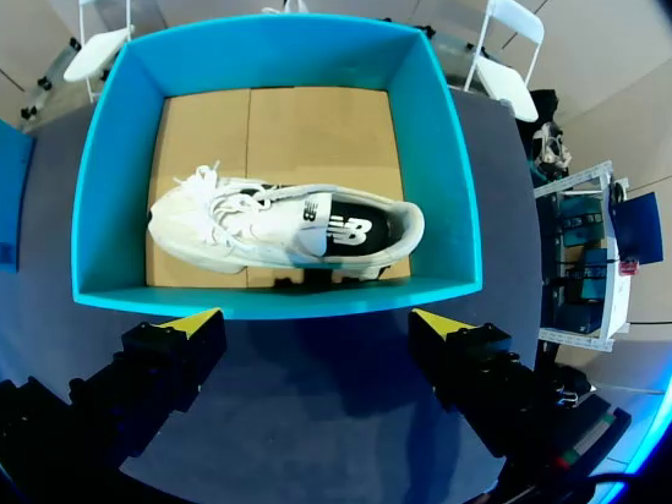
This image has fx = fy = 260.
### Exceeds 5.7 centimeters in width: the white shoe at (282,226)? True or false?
True.

